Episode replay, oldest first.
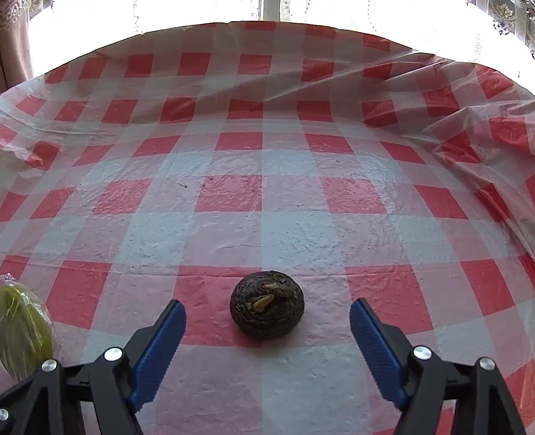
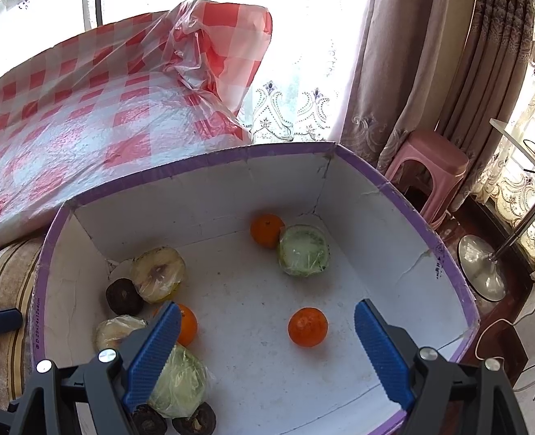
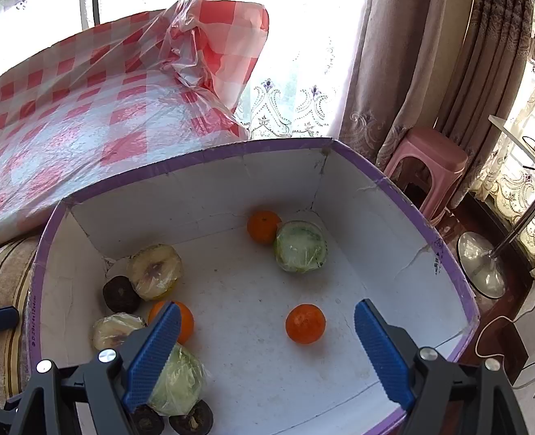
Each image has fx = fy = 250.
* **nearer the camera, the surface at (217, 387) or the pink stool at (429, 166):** The surface at (217, 387)
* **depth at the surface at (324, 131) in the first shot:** 0.342 meters
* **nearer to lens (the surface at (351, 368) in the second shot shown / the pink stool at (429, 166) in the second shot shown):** The surface at (351, 368) in the second shot shown
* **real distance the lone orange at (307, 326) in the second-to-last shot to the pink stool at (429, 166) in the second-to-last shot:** 0.921 meters
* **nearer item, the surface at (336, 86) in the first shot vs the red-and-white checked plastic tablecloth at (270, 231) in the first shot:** The red-and-white checked plastic tablecloth at (270, 231) in the first shot
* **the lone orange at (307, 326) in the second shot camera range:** 0.209 meters
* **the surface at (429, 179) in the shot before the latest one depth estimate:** 1.239 meters
